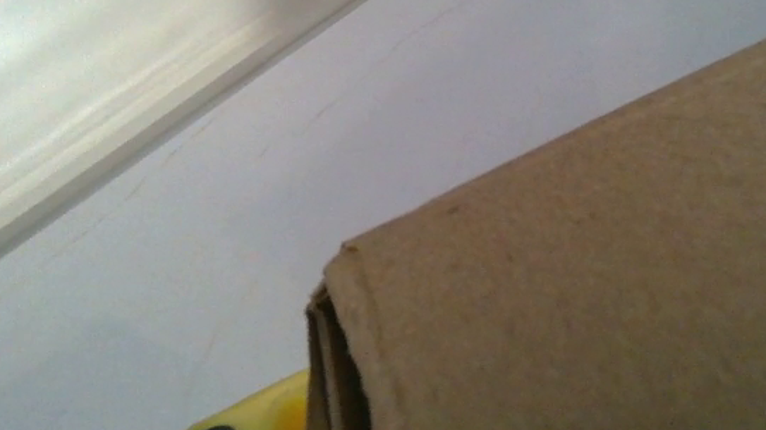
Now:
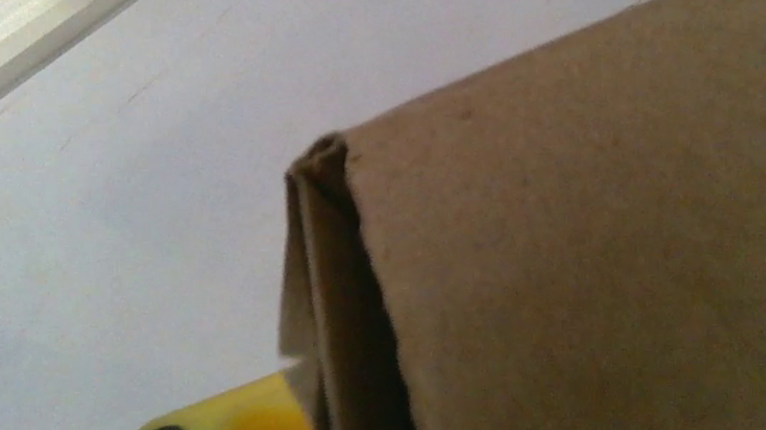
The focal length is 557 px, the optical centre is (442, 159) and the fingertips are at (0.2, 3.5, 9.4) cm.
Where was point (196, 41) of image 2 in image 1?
[370, 70]
